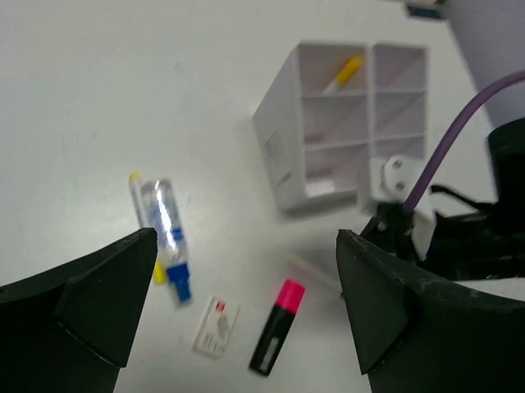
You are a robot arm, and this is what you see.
- the yellow-capped pen left-right offset relative to the gripper: 108 mm to the right
- fingertip-to-blue-capped marker lateral offset: 85 mm to the left
- the pink-and-black highlighter offset left or right of the gripper: 26 mm to the right
- fingers to the pink-and-black highlighter forward along the tool axis: 33 mm
- gripper approach distance the white eraser: 26 mm
- the white four-compartment container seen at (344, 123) forward offset from the fingertips along the tool axis: 249 mm
